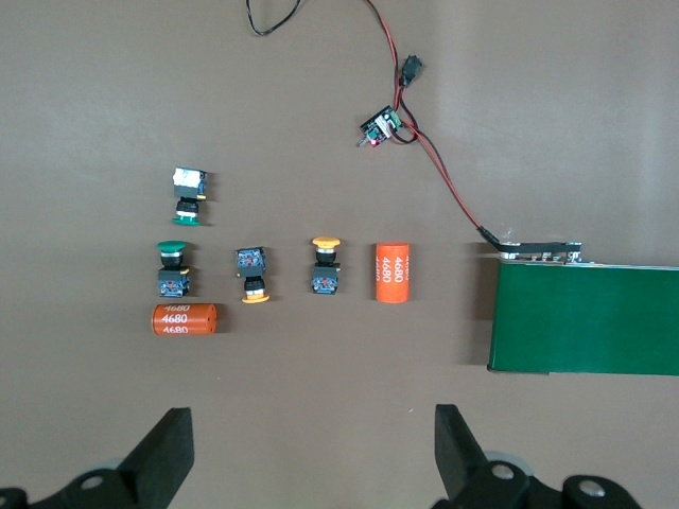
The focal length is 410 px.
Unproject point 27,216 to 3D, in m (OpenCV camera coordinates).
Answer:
(-0.462, -0.062, 0.596)

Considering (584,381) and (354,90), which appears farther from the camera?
(584,381)

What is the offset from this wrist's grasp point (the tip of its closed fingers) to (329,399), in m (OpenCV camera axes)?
(-0.011, 0.158, 0.480)

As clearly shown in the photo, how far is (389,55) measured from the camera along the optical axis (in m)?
0.556

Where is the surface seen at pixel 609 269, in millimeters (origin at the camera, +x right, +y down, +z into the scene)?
(350, 14, 535)

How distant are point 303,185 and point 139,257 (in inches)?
10.54

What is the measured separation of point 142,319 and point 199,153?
267 mm

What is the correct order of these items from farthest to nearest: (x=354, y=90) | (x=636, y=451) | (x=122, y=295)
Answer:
(x=636, y=451) > (x=122, y=295) > (x=354, y=90)

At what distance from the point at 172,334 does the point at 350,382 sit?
0.903ft

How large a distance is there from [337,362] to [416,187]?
28.9 cm

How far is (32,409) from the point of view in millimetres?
648

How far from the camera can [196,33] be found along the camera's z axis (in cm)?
55.2

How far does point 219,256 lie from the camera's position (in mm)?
608

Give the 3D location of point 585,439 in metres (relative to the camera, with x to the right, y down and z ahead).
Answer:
(0.389, 0.290, 0.654)

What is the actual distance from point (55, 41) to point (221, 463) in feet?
2.186

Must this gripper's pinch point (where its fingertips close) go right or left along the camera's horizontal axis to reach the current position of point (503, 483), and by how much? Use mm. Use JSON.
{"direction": "right", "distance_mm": 50}

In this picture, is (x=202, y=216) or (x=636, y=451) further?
(x=636, y=451)

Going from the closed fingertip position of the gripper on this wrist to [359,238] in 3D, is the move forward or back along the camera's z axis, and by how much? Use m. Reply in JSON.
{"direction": "forward", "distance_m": 0.437}

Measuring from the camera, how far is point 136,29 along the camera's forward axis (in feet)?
1.808

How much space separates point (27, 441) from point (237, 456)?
33.8 cm

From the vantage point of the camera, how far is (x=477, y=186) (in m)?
0.586

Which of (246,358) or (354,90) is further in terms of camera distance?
(246,358)

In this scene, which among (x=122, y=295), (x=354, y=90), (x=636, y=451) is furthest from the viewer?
(x=636, y=451)

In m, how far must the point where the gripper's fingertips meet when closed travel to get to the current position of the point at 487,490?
0.081

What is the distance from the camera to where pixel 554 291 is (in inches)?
21.34

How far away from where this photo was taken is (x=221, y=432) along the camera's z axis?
0.654 m

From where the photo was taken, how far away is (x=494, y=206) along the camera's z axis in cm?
59.1
